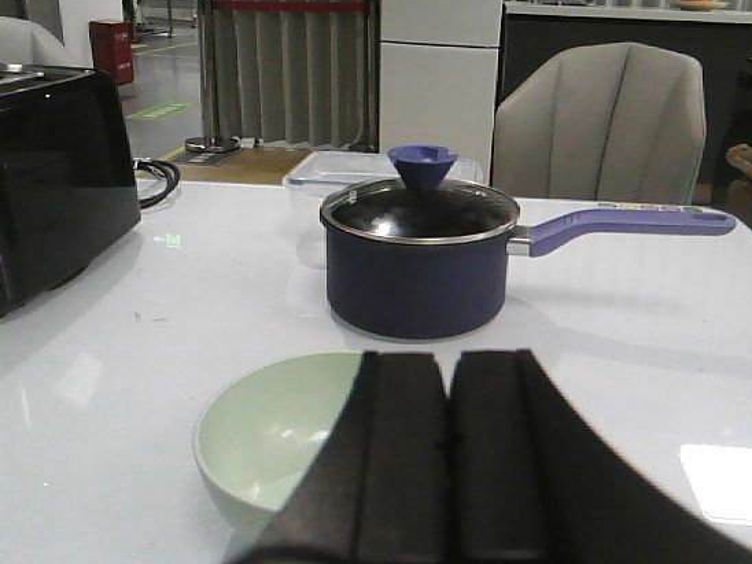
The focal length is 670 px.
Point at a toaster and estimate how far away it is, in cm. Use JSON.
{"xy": [69, 190], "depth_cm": 60.7}
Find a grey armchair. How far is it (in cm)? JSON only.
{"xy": [605, 125], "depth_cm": 160.5}
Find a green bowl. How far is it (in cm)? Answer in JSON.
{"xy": [264, 430], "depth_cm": 40.8}
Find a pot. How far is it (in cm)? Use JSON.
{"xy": [421, 244], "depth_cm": 50.9}
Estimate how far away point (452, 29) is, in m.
3.27
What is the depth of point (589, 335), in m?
0.57
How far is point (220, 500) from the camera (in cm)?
31.4
